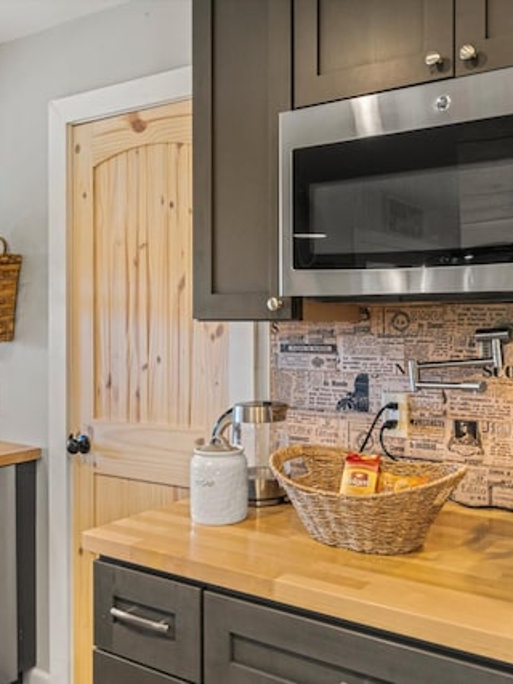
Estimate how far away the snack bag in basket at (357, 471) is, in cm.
158.2
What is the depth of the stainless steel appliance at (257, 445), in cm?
189.0
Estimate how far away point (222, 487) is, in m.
1.736
